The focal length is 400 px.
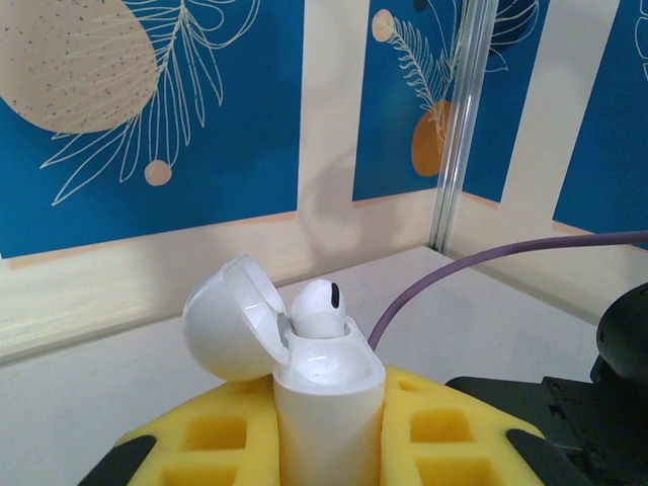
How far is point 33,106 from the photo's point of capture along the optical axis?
443mm

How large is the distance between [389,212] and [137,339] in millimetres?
534

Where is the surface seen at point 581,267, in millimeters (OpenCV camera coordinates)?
(469, 49, 722)

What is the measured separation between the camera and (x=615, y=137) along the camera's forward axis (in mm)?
647

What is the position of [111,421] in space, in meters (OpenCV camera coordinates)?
(-0.229, 0.194, 0.424)

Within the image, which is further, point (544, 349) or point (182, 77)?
point (544, 349)

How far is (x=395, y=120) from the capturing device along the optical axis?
0.767 metres

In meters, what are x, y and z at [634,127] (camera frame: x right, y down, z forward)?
(0.490, -0.180, 0.624)

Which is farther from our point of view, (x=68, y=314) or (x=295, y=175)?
(x=295, y=175)

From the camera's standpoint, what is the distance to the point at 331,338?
81mm

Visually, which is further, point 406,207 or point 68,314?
point 406,207

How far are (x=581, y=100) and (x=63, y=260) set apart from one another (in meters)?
0.842

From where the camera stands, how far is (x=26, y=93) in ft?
1.429

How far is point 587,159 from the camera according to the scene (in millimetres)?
685

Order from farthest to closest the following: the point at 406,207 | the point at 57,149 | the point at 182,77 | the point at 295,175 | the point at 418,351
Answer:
the point at 406,207, the point at 295,175, the point at 418,351, the point at 182,77, the point at 57,149

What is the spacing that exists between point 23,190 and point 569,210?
0.843 meters

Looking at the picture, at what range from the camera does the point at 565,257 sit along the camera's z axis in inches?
29.27

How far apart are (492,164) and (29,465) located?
0.865m

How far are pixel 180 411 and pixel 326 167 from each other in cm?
66.1

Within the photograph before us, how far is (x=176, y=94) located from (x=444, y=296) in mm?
540

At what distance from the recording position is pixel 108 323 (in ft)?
1.894

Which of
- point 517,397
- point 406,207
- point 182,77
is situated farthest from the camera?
point 406,207

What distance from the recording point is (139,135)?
51.5 cm
